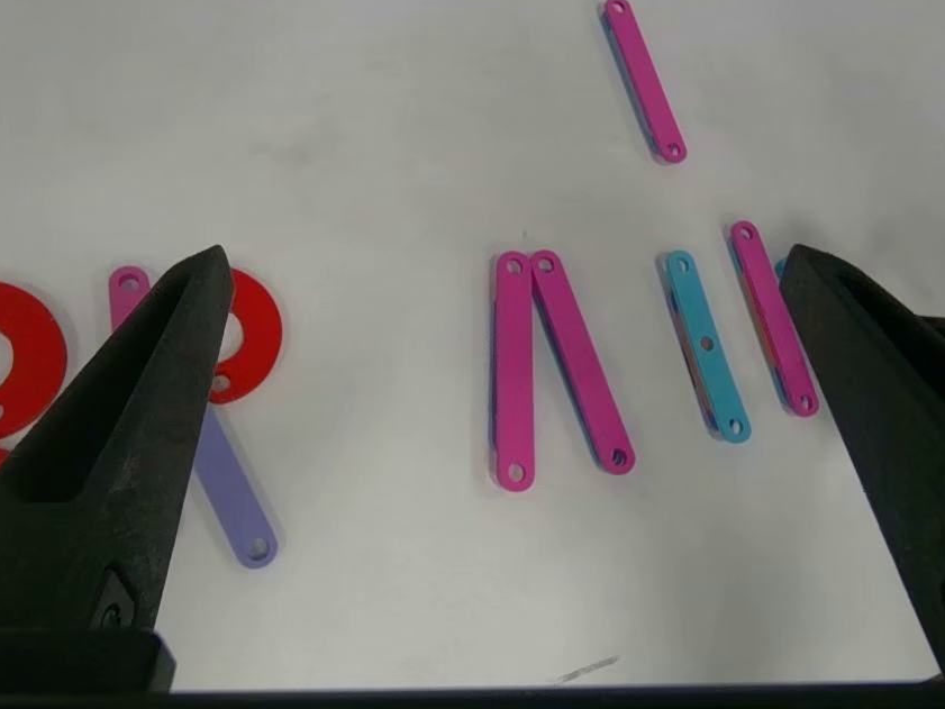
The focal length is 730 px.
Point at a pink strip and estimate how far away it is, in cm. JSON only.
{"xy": [761, 269], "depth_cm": 46.1}
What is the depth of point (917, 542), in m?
0.088
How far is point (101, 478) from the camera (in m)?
0.076
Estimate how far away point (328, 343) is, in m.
0.364
